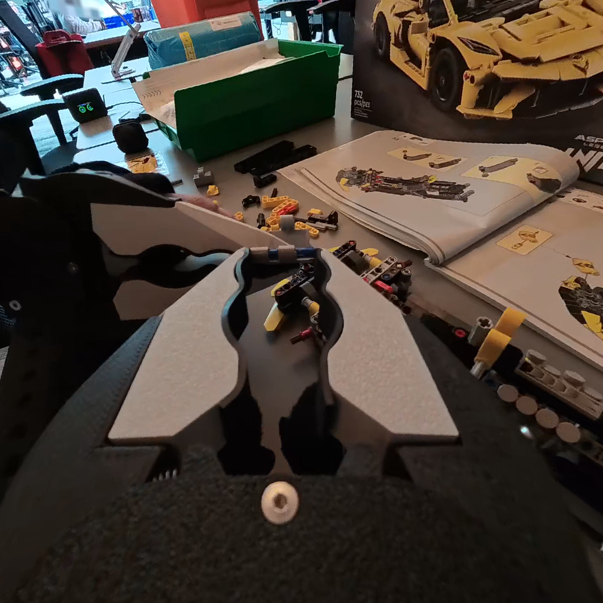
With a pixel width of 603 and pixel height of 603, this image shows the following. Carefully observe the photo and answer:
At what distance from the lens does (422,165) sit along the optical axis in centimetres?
38.7

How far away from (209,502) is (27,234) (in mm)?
165

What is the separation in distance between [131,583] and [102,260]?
0.526ft

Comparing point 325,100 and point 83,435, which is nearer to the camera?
point 83,435

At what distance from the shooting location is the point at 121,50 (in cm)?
107.1

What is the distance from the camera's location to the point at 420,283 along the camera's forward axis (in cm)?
26.1

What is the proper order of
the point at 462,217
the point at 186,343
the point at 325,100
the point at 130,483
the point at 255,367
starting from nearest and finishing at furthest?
1. the point at 130,483
2. the point at 186,343
3. the point at 255,367
4. the point at 462,217
5. the point at 325,100

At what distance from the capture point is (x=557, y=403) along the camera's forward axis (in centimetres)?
15.1

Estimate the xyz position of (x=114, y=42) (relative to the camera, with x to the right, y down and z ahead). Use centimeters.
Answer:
(-139.9, -193.6, 218.0)

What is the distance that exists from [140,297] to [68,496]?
0.407ft

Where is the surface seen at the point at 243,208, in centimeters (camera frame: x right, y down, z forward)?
(-7.1, -11.3, 37.0)

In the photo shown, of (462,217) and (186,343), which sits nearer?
(186,343)

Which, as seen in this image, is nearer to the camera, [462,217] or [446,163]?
[462,217]

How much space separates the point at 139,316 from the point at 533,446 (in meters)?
0.17

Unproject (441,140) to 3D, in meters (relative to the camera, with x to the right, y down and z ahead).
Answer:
(0.188, -0.221, 0.429)

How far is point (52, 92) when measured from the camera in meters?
1.18

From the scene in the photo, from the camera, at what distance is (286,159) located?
1.432 feet

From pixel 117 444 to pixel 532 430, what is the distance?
185mm

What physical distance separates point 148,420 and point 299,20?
70.66 inches

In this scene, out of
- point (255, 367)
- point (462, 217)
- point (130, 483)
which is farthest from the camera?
point (462, 217)

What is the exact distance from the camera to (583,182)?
0.34 metres

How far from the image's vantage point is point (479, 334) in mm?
162

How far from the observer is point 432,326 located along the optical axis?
18.8 cm
